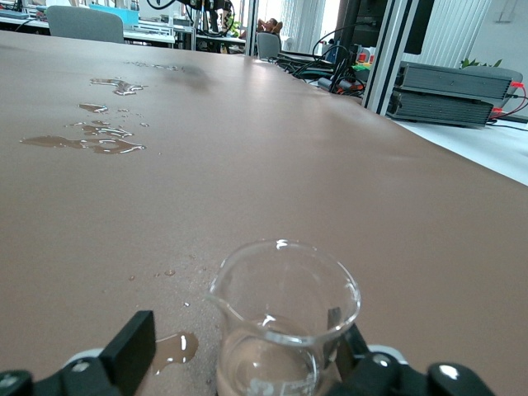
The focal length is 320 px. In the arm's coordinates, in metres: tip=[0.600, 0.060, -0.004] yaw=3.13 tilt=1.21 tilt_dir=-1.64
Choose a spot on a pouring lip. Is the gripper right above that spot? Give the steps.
Pouring lip: at (217, 294)
Spot straight below the gripper: (244, 316)
Offset right in the picture: about -0.015 m
Offset up in the picture: about 0.017 m
Picture right, in the arm's axes = (cos(yaw), sin(yaw)) = (cos(3.13), sin(3.13)) = (-1.000, 0.012)
Picture up, in the arm's axes = (-sin(yaw), cos(yaw)) = (-0.012, -1.000)
Move = offset right * picture right + offset up * picture up = -0.015 * (-1.000, 0.012) + 0.017 * (-0.012, -1.000) = (0.015, -0.017) m
New position = tip + move = (0.600, 0.060) + (0.015, -0.017) = (0.615, 0.043) m
Distance to move = sqrt(0.015^2 + (-0.017)^2) = 0.023 m
Lined up (within 0.02 m)? 0.023 >= 0.02, so no
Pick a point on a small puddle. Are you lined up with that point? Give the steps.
Small puddle: at (175, 347)
Spot straight below the gripper: (244, 316)
Offset right in the picture: about -0.032 m
Offset up in the picture: about -0.015 m
Picture right, in the arm's axes = (cos(yaw), sin(yaw)) = (cos(3.13), sin(3.13)) = (-1.000, 0.012)
Picture up, in the arm's axes = (-sin(yaw), cos(yaw)) = (-0.012, -1.000)
Move = offset right * picture right + offset up * picture up = -0.032 * (-1.000, 0.012) + (-0.015) * (-0.012, -1.000) = (0.032, 0.015) m
New position = tip + move = (0.600, 0.060) + (0.032, 0.015) = (0.632, 0.075) m
Distance to move = sqrt(0.032^2 + 0.015^2) = 0.035 m
Lined up (within 0.02 m)? 0.035 >= 0.02, so no
